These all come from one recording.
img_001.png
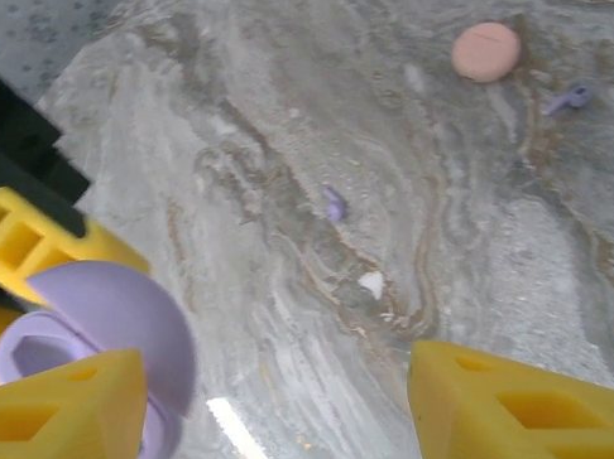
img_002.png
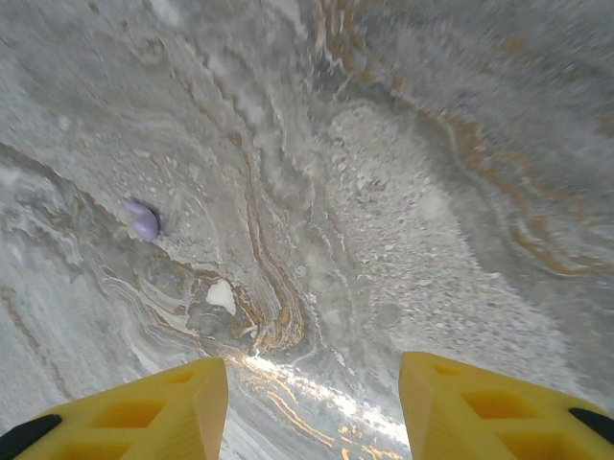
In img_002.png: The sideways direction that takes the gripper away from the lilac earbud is right.
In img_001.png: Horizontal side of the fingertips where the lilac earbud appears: right
